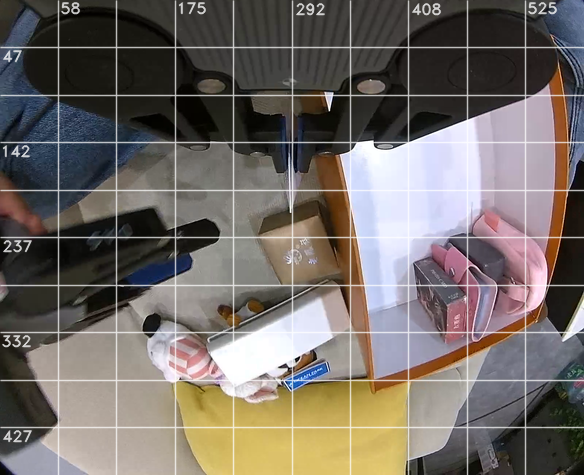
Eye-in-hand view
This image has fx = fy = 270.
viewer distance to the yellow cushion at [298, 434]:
371 mm.
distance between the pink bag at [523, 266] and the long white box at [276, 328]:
257 mm.
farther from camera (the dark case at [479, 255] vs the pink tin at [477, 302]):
The dark case.
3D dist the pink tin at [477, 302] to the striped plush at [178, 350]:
339 mm.
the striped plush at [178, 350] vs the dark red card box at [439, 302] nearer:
The dark red card box.
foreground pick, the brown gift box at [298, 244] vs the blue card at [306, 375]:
The brown gift box.
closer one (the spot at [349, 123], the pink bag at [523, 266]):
The spot at [349, 123].
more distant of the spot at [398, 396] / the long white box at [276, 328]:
The spot at [398, 396].
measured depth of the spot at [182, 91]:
69 mm.
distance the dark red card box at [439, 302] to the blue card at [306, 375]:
181 mm.
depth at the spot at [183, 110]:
71 mm.
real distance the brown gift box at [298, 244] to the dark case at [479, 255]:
185 mm.
